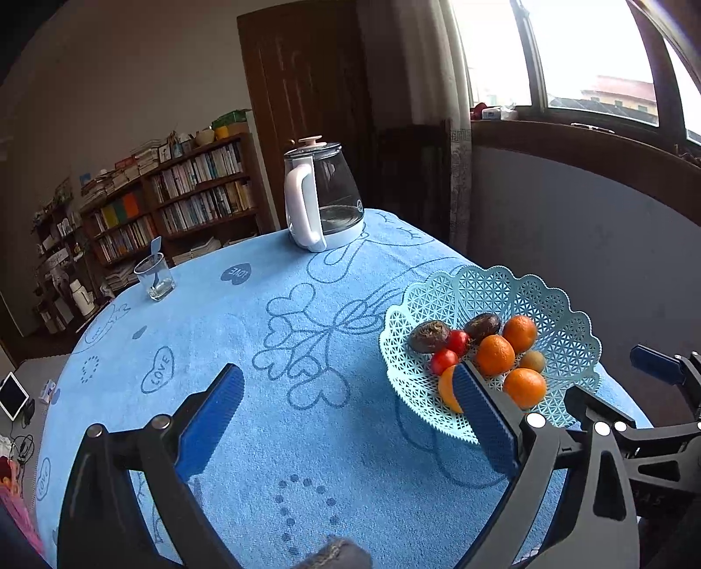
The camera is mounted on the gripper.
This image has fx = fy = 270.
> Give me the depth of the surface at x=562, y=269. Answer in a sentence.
Seen from the camera, the surface at x=562, y=269 lies at a depth of 63.6 centimetres.
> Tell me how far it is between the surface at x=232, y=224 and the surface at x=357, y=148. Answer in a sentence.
The 3D distance between the surface at x=232, y=224 and the surface at x=357, y=148 comes to 104.3 centimetres.
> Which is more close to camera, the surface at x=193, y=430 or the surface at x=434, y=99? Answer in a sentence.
In the comparison between the surface at x=193, y=430 and the surface at x=434, y=99, the closer to the camera is the surface at x=193, y=430.
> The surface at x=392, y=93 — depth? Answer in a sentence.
Relative to the camera, the surface at x=392, y=93 sits at a depth of 114.4 centimetres.
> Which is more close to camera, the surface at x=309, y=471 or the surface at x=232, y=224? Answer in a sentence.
Of the surface at x=232, y=224 and the surface at x=309, y=471, the one nearer the lens is the surface at x=309, y=471.
